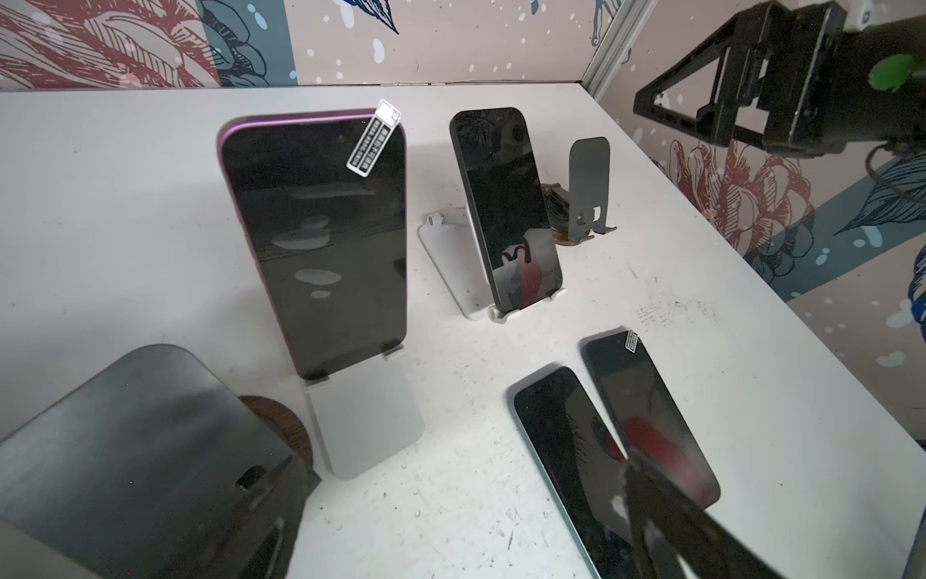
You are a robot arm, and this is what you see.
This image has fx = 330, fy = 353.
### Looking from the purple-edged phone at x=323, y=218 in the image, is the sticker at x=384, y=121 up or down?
Up.

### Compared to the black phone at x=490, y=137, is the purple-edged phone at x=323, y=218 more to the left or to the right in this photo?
Left.

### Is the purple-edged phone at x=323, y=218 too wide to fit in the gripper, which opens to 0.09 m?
No.

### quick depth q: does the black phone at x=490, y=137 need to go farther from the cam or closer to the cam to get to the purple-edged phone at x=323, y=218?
Closer.

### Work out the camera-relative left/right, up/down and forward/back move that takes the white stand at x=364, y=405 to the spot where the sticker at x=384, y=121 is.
0.04 m right / 0.15 m up / 0.10 m back.

